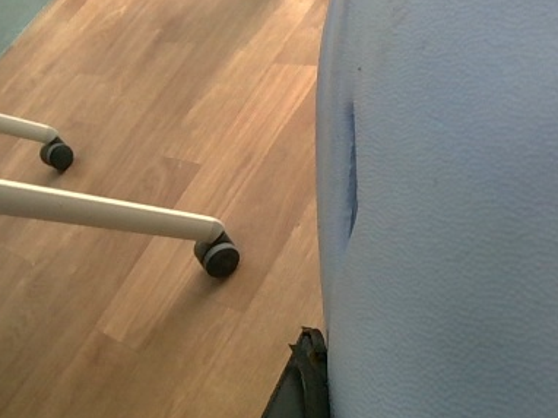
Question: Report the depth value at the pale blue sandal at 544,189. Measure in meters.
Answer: 0.063 m

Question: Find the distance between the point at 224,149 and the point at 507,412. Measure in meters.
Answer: 0.845 m

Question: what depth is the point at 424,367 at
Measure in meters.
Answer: 0.067 m

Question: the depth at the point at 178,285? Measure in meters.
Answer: 0.782 m

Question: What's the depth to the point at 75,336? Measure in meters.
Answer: 0.818 m

